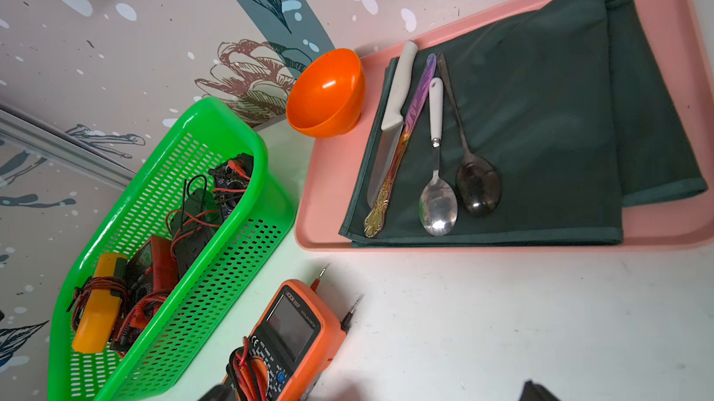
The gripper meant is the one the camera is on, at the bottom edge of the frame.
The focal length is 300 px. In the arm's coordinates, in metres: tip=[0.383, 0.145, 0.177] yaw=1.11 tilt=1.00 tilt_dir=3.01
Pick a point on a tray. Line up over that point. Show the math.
Tray: at (681, 230)
Going straight down, the gripper lands at: (474, 393)
Error right in the picture ~ 0.152 m
Error up in the picture ~ 0.093 m
Picture right, in the arm's axes = (cos(yaw), sin(yaw)) = (cos(1.11), sin(1.11)) = (0.445, 0.896)
Picture up, in the arm's axes = (-sin(yaw), cos(yaw)) = (-0.896, 0.445)
Move = error right * picture right + error up * picture up = 0.152 * (0.445, 0.896) + 0.093 * (-0.896, 0.445) = (-0.016, 0.178) m
Goal = tip + move = (0.383, 0.145) + (-0.016, 0.178) = (0.367, 0.323) m
Distance to move = sqrt((-0.016)**2 + 0.178**2) = 0.179 m
Lined up to begin with (within 0.02 m)? 0.179 >= 0.02, so no
